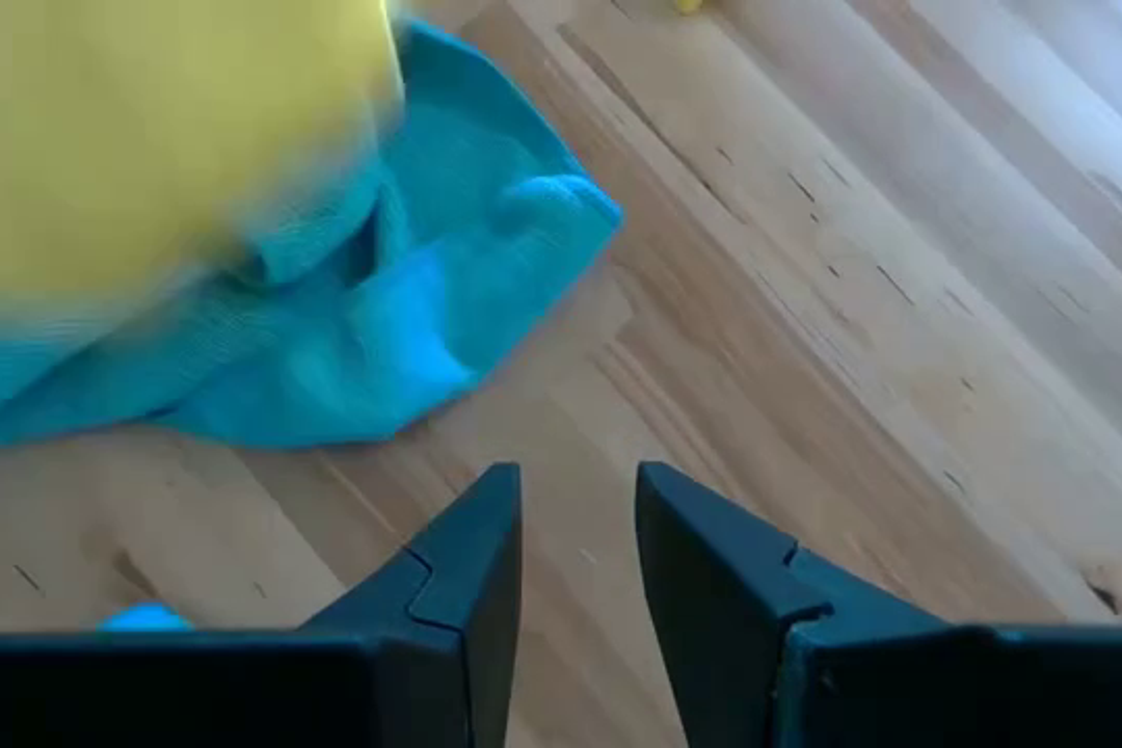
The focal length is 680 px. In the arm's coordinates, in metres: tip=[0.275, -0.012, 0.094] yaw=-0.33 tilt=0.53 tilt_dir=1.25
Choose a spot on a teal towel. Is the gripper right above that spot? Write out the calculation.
Teal towel: pixel (402, 279)
Spot straight below the gripper: (561, 489)
Offset right in the picture ≈ -0.049 m
Offset up in the picture ≈ 0.062 m
Picture right, in the arm's axes = (cos(yaw), sin(yaw)) = (cos(-0.33), sin(-0.33)) = (0.946, -0.324)
Picture up, in the arm's axes = (-sin(yaw), cos(yaw)) = (0.324, 0.946)
Move = offset right × picture right + offset up × picture up = -0.049 × (0.946, -0.324) + 0.062 × (0.324, 0.946) = (-0.026, 0.075) m
Target = tip + move = (0.275, -0.012) + (-0.026, 0.075) = (0.249, 0.063) m
Length of the move = √((-0.026)² + 0.075²) = 0.079 m
Lined up (within 0.02 m)? 0.079 ≥ 0.02, so no
